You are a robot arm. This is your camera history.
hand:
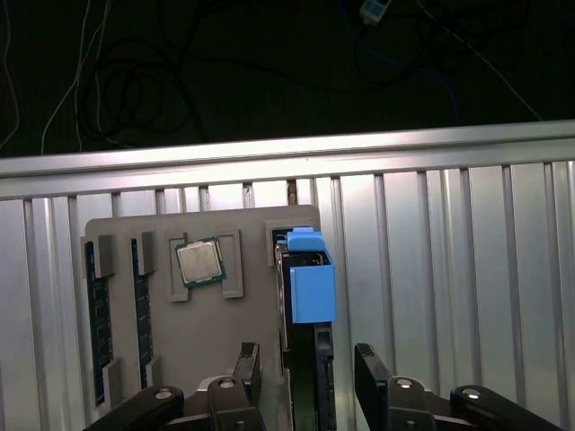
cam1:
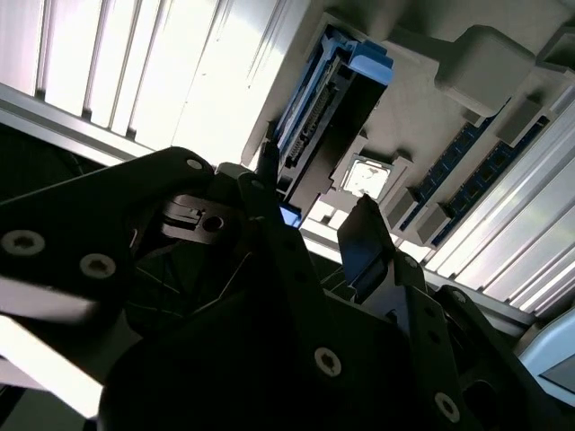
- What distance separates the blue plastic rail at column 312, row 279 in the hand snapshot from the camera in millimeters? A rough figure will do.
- 163 millimeters
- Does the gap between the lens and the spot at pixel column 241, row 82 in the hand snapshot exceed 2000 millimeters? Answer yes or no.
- no
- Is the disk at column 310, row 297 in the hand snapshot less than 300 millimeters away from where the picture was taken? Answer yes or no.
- yes
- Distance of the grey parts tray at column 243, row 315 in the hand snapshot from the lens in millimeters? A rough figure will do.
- 314 millimeters
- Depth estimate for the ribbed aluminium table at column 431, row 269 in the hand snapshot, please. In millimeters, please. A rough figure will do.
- 325 millimeters
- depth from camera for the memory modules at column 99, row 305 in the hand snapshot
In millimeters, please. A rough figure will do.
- 295 millimeters
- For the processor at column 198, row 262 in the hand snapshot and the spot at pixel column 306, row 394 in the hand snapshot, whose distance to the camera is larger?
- the processor at column 198, row 262 in the hand snapshot
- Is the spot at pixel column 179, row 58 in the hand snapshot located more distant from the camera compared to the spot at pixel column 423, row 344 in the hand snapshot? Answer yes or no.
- yes
